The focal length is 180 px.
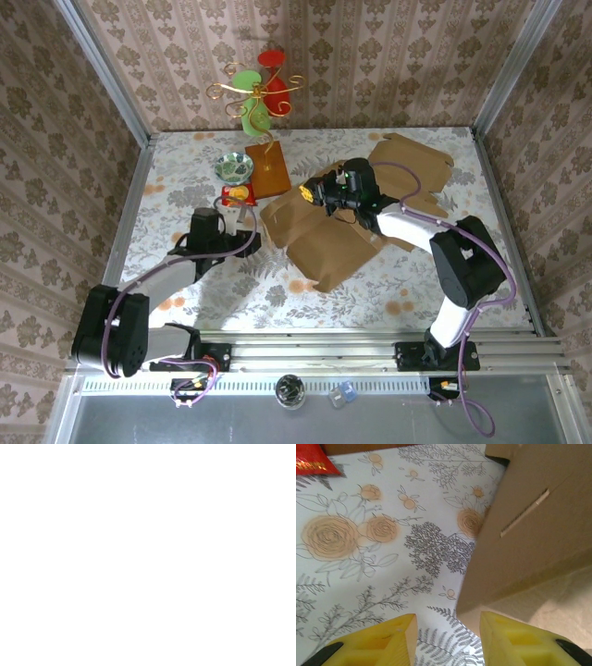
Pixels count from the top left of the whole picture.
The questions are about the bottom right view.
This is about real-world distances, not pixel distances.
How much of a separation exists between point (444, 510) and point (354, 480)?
0.096 meters

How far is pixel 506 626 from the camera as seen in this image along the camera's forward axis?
0.241ft

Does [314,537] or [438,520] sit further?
[438,520]

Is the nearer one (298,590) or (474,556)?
(298,590)

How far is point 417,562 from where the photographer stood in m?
0.175

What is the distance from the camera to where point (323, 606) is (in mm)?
132

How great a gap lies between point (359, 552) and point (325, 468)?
0.079 m

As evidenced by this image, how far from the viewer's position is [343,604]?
13.8 cm

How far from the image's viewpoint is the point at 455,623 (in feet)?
0.563

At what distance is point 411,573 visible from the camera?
0.169 meters

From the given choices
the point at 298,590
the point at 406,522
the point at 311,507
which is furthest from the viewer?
the point at 406,522

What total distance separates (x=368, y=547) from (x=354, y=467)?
0.276 feet

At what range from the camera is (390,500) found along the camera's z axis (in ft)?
0.602

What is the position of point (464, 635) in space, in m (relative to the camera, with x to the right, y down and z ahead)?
(0.019, 0.077, 0.172)

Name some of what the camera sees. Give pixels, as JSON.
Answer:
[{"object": "box", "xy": [527, 532]}]

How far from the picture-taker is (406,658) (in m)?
0.073

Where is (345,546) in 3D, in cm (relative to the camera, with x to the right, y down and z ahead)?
(-8.3, -0.7, 15.1)

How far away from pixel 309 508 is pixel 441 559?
0.123 metres
